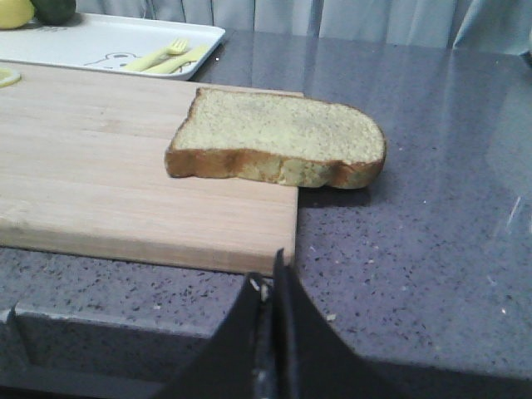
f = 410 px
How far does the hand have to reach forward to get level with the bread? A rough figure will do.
Roughly 0.17 meters
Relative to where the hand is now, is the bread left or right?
Right
